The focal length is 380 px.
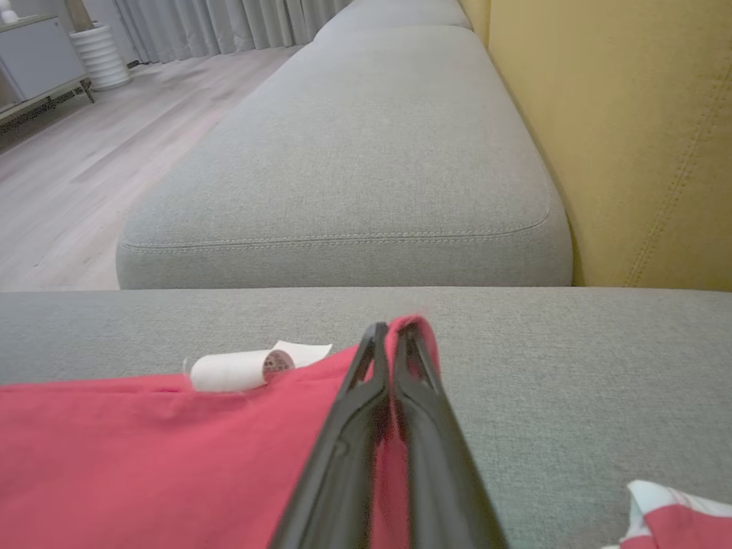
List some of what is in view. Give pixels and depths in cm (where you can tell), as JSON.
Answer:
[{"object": "red hem", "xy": [126, 451]}, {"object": "rolled white label", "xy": [235, 370], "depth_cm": 18.9}, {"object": "yellow backrest", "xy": [699, 136], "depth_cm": 26.0}]

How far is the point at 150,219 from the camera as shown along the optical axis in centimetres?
46.1

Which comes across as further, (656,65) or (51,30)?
(51,30)

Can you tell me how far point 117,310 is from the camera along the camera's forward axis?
298 millimetres

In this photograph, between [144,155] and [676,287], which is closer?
[676,287]

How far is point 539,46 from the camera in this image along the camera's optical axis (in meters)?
0.585

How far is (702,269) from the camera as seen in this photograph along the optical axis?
0.301 m

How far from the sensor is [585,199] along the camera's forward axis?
0.395 m

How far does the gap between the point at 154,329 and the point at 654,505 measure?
29.5 centimetres

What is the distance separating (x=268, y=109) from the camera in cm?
66.7

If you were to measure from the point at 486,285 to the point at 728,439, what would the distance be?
24.1 cm

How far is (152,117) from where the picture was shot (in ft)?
6.796

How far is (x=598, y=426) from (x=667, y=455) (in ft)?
0.099

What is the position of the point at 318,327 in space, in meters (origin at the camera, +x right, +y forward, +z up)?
(-0.032, 0.253, -0.036)

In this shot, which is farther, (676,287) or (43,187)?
(43,187)

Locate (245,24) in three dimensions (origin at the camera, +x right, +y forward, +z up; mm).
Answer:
(-933, 3103, 1948)

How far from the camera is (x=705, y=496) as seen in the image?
13.7cm

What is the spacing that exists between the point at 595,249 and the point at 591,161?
0.304 feet
